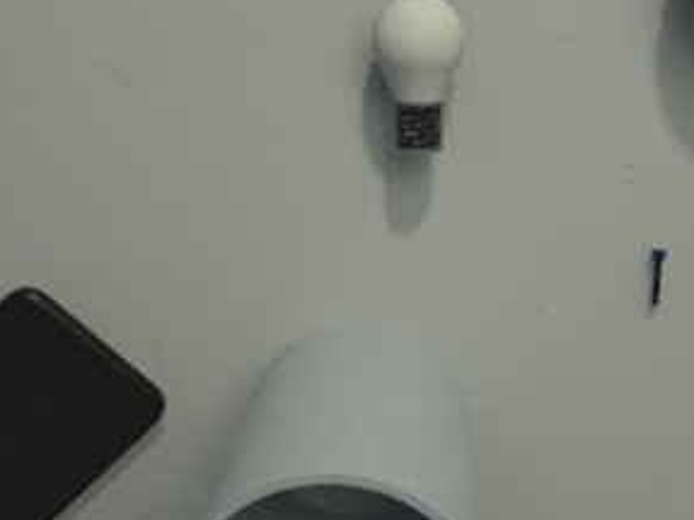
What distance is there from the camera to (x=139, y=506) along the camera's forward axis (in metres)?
0.38

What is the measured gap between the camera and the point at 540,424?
0.36 meters

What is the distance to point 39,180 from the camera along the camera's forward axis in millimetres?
344

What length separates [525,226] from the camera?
333mm

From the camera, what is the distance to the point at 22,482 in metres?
0.37

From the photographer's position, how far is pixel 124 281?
1.159 ft

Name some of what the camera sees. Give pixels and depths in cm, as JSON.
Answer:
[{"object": "bolt", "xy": [656, 274], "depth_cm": 33.0}, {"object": "bulb", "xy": [419, 64], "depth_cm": 29.1}]

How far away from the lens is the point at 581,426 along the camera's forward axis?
0.36 metres
